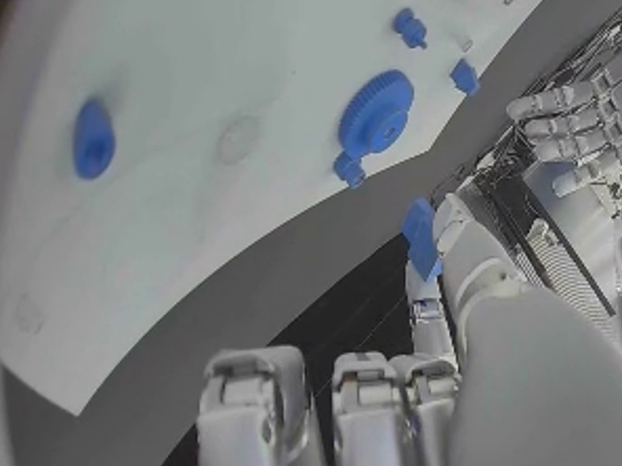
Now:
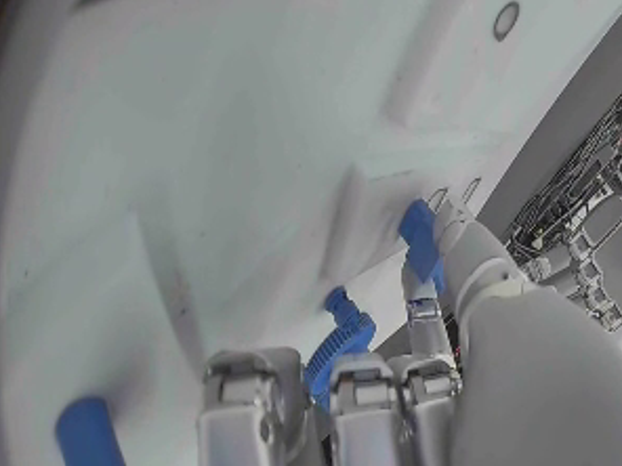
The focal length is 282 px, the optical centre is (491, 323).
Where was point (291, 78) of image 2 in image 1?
out of view
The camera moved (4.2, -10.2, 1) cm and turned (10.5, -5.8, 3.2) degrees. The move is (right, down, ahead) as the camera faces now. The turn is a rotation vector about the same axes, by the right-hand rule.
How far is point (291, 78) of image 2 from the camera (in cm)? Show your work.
Same point in image 1: out of view, so can't triangulate
Estimated depth ≈ 4.5 cm
